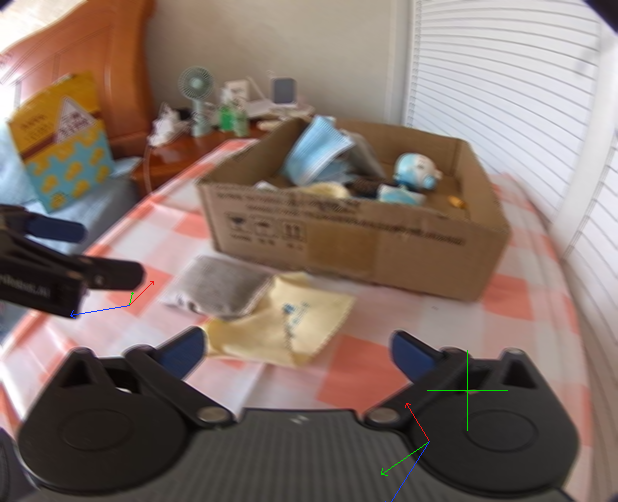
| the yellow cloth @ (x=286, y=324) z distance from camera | 21 cm |
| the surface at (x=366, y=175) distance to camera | 34 cm |
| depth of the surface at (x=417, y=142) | 36 cm |
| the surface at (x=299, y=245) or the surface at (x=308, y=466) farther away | The surface at (x=299, y=245) |
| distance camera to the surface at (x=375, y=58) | 77 cm |
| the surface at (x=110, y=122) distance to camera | 67 cm |
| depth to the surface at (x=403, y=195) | 27 cm |
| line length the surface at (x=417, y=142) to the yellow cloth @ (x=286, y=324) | 32 cm |
